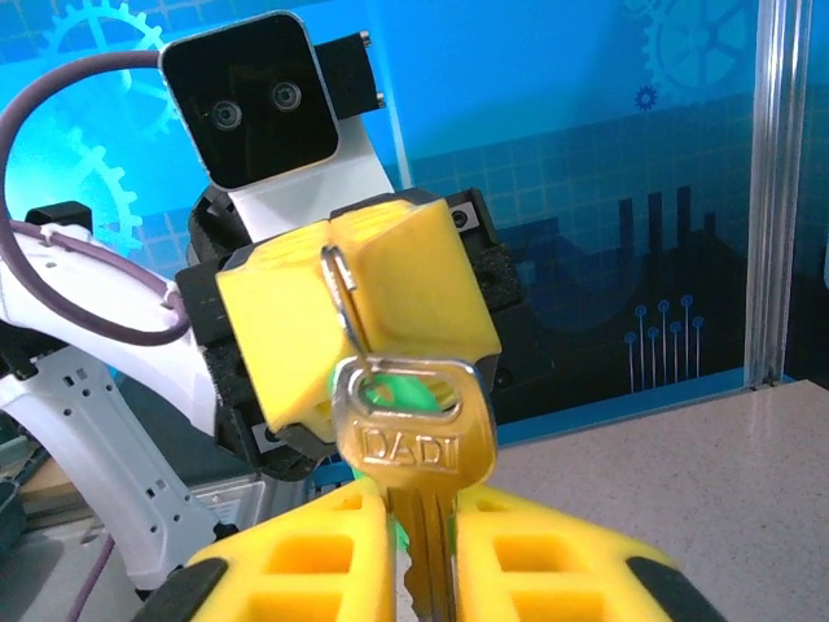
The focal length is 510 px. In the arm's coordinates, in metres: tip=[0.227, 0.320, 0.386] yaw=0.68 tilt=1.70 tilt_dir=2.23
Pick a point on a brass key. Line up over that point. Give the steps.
Brass key: pixel (415, 433)
Spot straight below the gripper: (423, 504)
Offset right in the image ≈ 0.001 m
Offset up in the image ≈ -0.011 m (measured parallel to the ground, though from here the point appears above the landing spot)
Image right, in the arm's axes = (cos(yaw), sin(yaw)) = (cos(0.68), sin(0.68)) = (0.778, 0.629)
Image up, in the arm's axes = (-sin(yaw), cos(yaw)) = (-0.629, 0.778)
Move = offset right × image right + offset up × image up = 0.001 × (0.778, 0.629) + (-0.011) × (-0.629, 0.778) = (0.008, -0.008) m
Target = tip + move = (0.227, 0.320) + (0.008, -0.008) = (0.235, 0.312) m
Length of the move = √(0.008² + (-0.008)²) = 0.011 m
Lined up before moving (within 0.02 m)? 0.011 < 0.02, so yes
